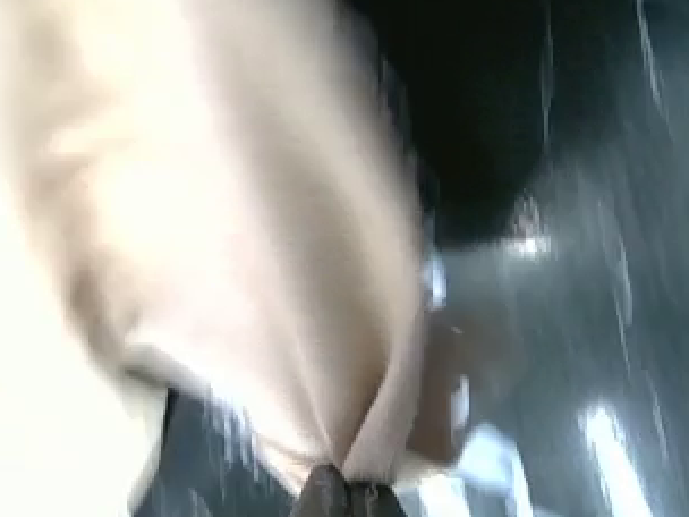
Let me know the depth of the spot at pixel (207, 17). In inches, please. 7 in
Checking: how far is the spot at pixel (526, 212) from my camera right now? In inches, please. 7 in
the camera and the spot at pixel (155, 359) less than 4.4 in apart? no
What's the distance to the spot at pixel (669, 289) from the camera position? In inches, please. 7 in
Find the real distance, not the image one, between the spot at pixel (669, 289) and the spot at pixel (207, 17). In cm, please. 11 cm
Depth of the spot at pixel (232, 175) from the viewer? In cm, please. 19 cm
